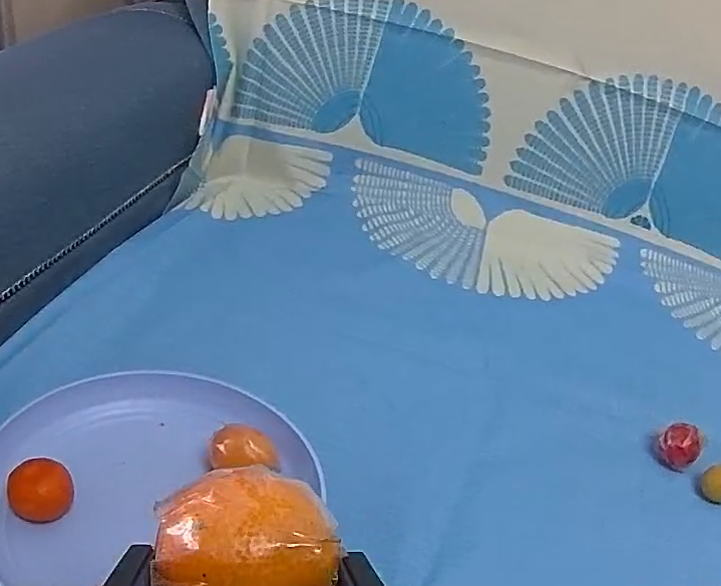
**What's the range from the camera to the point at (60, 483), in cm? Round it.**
37 centimeters.

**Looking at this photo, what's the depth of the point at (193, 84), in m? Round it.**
0.73 meters.

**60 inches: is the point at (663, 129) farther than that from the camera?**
No.

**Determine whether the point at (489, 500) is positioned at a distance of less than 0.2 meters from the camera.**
No.

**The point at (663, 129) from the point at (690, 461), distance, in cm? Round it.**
35 centimeters.

